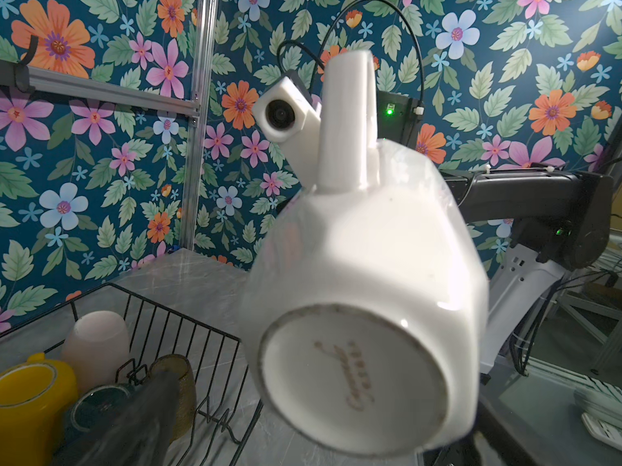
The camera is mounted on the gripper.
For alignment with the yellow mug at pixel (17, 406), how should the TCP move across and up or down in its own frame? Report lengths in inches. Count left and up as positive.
[11.1, -6.8]
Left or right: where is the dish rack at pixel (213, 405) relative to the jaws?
left
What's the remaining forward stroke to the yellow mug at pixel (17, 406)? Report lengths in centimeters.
10.5
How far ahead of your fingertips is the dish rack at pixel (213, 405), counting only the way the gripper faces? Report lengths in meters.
0.217
